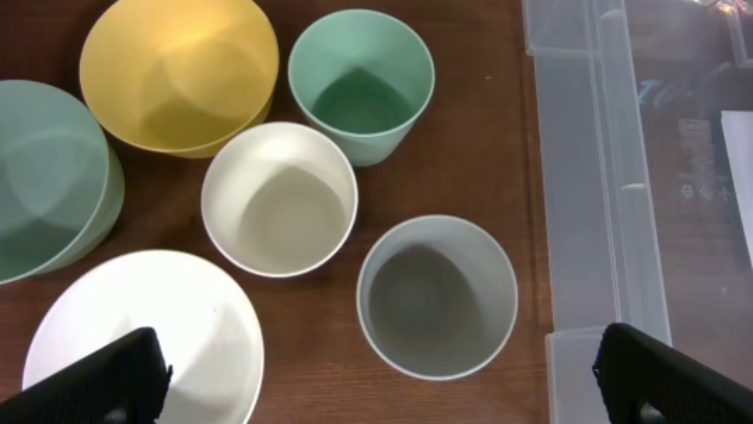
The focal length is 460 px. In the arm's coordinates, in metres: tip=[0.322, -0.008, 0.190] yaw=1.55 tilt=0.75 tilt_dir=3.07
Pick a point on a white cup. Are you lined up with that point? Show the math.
White cup: at (280, 182)
Where the gripper would land if lowered vertically: (370, 337)
Offset right in the picture ≈ -0.058 m
Offset up in the picture ≈ 0.093 m
Picture right, in the arm's axes = (cos(yaw), sin(yaw)) = (cos(1.55), sin(1.55)) = (0.021, 1.000)
Picture up, in the arm's axes = (-sin(yaw), cos(yaw)) = (-1.000, 0.021)
Move = offset right × picture right + offset up × picture up = -0.058 × (0.021, 1.000) + 0.093 × (-1.000, 0.021) = (-0.094, -0.056) m
Target = tip + move = (0.322, -0.008) + (-0.094, -0.056) = (0.228, -0.064) m
Distance to move = √((-0.094)² + (-0.056)²) = 0.109 m
Lined up (within 0.02 m)? 0.109 ≥ 0.02, so no
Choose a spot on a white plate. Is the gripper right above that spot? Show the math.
White plate: at (158, 288)
Where the gripper would land if lowered vertically: (370, 337)
Offset right in the picture ≈ -0.125 m
Offset up in the picture ≈ 0.024 m
Picture right, in the arm's axes = (cos(yaw), sin(yaw)) = (cos(1.55), sin(1.55)) = (0.021, 1.000)
Picture up, in the arm's axes = (-sin(yaw), cos(yaw)) = (-1.000, 0.021)
Move = offset right × picture right + offset up × picture up = -0.125 × (0.021, 1.000) + 0.024 × (-1.000, 0.021) = (-0.027, -0.124) m
Target = tip + move = (0.322, -0.008) + (-0.027, -0.124) = (0.295, -0.132) m
Distance to move = √((-0.027)² + (-0.124)²) = 0.127 m
Lined up (within 0.02 m)? 0.127 ≥ 0.02, so no
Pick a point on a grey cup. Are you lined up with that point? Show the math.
Grey cup: at (435, 286)
Where the gripper would land if lowered vertically: (370, 337)
Offset right in the picture ≈ 0.043 m
Offset up in the picture ≈ 0.030 m
Picture right, in the arm's axes = (cos(yaw), sin(yaw)) = (cos(1.55), sin(1.55)) = (0.021, 1.000)
Picture up, in the arm's axes = (-sin(yaw), cos(yaw)) = (-1.000, 0.021)
Move = offset right × picture right + offset up × picture up = 0.043 × (0.021, 1.000) + 0.030 × (-1.000, 0.021) = (-0.029, 0.044) m
Target = tip + move = (0.322, -0.008) + (-0.029, 0.044) = (0.293, 0.036) m
Distance to move = √((-0.029)² + 0.044²) = 0.053 m
Lined up (within 0.02 m)? 0.053 ≥ 0.02, so no
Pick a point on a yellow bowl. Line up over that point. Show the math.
Yellow bowl: at (181, 51)
Where the gripper would land if lowered vertically: (370, 337)
Offset right in the picture ≈ -0.140 m
Offset up in the picture ≈ 0.194 m
Picture right, in the arm's axes = (cos(yaw), sin(yaw)) = (cos(1.55), sin(1.55)) = (0.021, 1.000)
Picture up, in the arm's axes = (-sin(yaw), cos(yaw)) = (-1.000, 0.021)
Move = offset right × picture right + offset up × picture up = -0.140 × (0.021, 1.000) + 0.194 × (-1.000, 0.021) = (-0.197, -0.136) m
Target = tip + move = (0.322, -0.008) + (-0.197, -0.136) = (0.125, -0.144) m
Distance to move = √((-0.197)² + (-0.136)²) = 0.239 m
Already lined up (within 0.02 m)? 0.239 ≥ 0.02, so no
